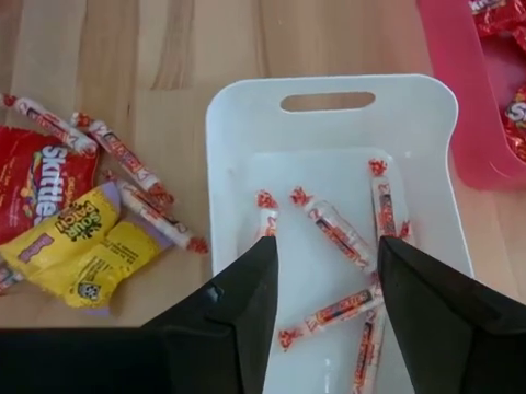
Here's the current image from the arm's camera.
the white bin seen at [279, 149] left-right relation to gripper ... left
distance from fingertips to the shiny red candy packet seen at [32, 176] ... 22.2 centimetres
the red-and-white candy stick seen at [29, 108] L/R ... left
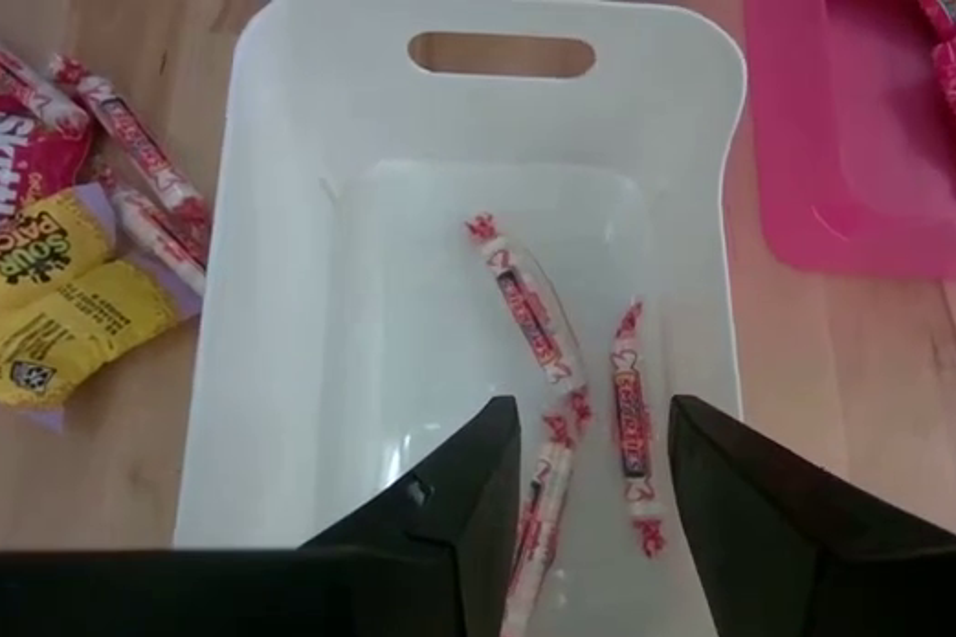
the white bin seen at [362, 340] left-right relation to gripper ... left
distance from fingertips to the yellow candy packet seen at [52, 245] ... 19.7 centimetres
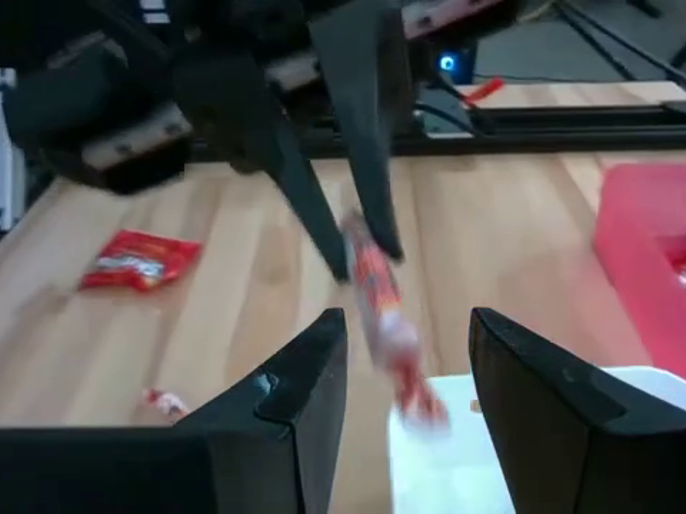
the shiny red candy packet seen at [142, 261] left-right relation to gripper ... left
